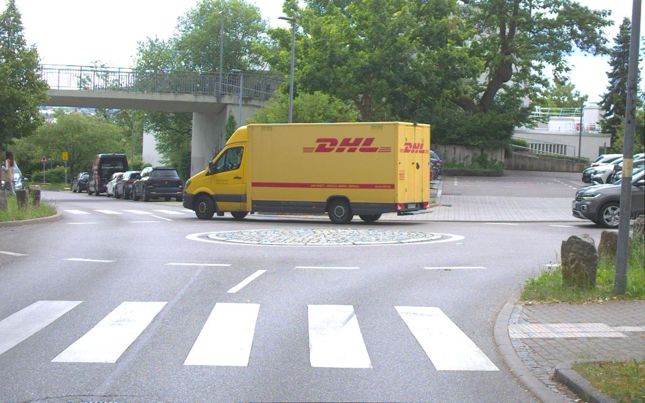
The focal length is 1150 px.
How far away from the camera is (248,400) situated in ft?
25.5

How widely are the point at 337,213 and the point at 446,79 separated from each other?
1090 cm

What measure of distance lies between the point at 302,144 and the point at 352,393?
2299cm

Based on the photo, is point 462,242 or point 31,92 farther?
point 31,92

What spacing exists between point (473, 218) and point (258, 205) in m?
6.05

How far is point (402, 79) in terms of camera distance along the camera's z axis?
128 ft

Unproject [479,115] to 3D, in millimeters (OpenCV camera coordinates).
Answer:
(8772, -4496, 63353)

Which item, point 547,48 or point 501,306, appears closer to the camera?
point 501,306

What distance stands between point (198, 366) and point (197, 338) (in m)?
1.49

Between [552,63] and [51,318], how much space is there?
6104 cm

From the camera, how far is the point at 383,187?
2979 cm

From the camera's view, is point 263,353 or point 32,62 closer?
point 263,353

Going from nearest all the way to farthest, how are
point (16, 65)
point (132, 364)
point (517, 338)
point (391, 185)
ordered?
point (132, 364), point (517, 338), point (391, 185), point (16, 65)

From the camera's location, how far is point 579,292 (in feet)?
44.3

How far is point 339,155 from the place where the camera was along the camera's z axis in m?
30.4

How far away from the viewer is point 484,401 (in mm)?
7945

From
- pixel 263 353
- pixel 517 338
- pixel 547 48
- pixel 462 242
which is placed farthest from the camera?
pixel 547 48

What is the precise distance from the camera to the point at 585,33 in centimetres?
6206

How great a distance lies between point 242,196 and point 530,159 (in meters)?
38.5

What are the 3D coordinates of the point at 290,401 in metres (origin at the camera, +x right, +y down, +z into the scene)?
(-0.20, 1.37, 7.80)

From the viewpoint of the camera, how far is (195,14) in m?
73.9

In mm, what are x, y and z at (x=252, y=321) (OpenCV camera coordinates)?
(-687, 1245, 11631)

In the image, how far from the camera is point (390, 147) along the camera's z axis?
2967cm
